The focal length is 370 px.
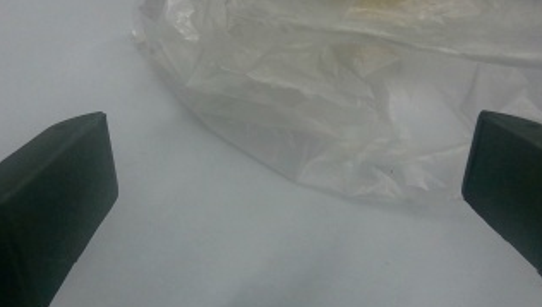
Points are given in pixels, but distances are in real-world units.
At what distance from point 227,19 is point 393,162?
117mm

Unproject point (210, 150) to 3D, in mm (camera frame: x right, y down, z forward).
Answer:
(-32, -2, 194)

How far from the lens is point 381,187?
0.651 ft

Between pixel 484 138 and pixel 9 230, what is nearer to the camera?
pixel 9 230

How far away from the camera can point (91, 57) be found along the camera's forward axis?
0.737 ft

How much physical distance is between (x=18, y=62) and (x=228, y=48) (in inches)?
5.28

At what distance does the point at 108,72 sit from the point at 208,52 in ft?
0.27

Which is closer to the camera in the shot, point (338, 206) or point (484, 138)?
point (484, 138)

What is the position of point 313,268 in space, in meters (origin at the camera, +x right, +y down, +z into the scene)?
(0.018, 0.049, 0.163)

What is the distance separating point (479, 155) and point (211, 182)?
121mm

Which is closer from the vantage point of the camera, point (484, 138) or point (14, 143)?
point (484, 138)

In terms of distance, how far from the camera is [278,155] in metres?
0.20

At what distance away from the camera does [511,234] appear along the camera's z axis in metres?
0.08

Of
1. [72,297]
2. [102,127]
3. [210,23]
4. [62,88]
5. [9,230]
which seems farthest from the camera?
[62,88]

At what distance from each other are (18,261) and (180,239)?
0.333ft

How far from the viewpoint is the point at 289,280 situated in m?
0.16

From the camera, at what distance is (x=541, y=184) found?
0.07 m

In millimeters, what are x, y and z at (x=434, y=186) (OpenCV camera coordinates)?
(89, 18, 206)

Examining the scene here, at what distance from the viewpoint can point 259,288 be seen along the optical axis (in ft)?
0.50

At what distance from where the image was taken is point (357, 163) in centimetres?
20.4

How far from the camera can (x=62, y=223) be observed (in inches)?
2.81

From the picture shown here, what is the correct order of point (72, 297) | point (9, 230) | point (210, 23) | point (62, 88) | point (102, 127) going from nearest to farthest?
point (9, 230) → point (102, 127) → point (72, 297) → point (210, 23) → point (62, 88)

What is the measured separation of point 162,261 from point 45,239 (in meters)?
0.09
